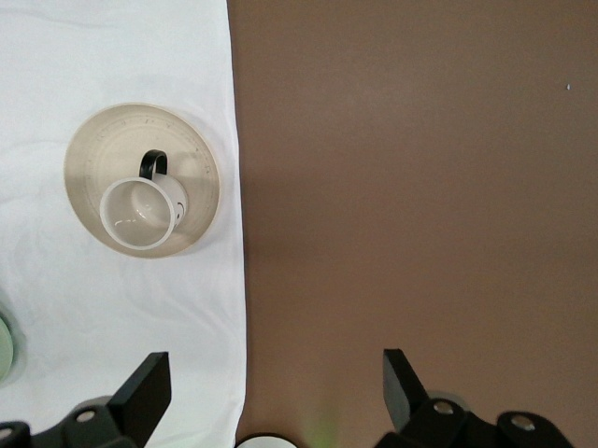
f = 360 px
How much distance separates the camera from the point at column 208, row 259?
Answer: 57.2 centimetres
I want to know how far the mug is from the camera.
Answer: 55.3 centimetres
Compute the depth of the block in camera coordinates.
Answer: I'd need a view that shows the block, and this one doesn't.
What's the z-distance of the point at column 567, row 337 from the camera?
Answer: 60.5 centimetres
